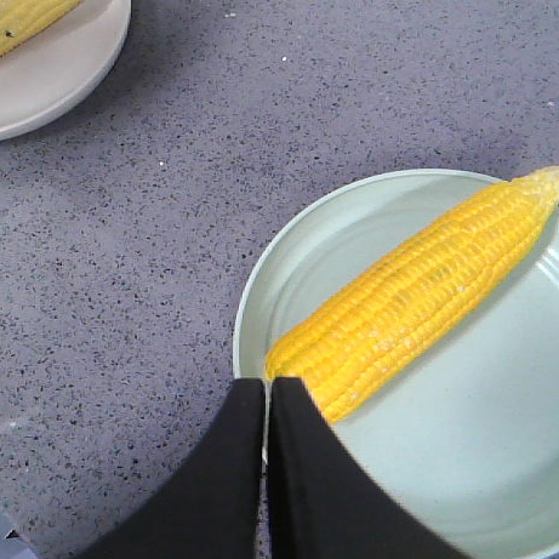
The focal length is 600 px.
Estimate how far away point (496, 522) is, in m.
0.258
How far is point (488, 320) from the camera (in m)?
0.301
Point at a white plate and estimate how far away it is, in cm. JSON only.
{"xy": [20, 91], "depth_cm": 39.9}
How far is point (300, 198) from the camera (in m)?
0.350
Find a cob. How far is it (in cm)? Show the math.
Pixel: (410, 297)
Endpoints: (397, 247), (457, 320)
Span in pixels = sqrt((457 - 397)^2 + (320 - 247)^2) = 94 px
Actual span: about 4.3 cm
Distance = focal length * actual span / span in pixels = 600 * 4.3 / 94 = 27.4 cm
